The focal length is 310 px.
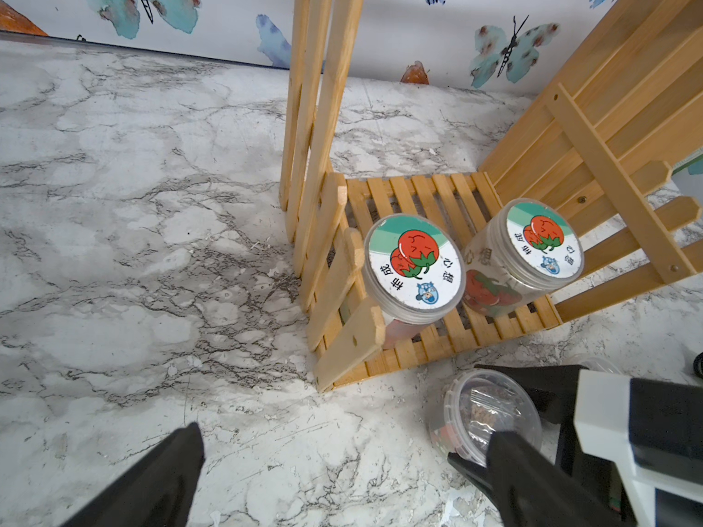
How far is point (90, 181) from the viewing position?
0.995ft

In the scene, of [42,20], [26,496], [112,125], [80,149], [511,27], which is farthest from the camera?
[511,27]

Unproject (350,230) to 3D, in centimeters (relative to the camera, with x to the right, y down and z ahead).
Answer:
(-0.1, -1.5, 15.3)

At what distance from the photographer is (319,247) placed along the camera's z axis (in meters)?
0.210

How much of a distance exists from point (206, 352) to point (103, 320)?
8.8cm

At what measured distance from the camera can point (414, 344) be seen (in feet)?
0.982

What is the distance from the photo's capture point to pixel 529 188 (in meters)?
0.382

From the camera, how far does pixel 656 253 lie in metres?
0.268

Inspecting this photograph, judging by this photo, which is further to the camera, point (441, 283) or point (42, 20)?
point (42, 20)

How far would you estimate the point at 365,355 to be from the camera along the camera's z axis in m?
0.153

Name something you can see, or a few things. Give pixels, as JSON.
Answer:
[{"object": "clear plastic jar", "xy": [486, 418]}]

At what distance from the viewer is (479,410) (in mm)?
227

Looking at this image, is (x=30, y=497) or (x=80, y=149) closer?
(x=30, y=497)

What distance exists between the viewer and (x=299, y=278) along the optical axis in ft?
1.041

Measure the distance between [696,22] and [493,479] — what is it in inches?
13.44

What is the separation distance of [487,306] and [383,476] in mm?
178

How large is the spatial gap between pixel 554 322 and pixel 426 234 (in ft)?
0.712

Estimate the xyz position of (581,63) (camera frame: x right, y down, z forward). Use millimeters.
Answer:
(230, -188, 319)
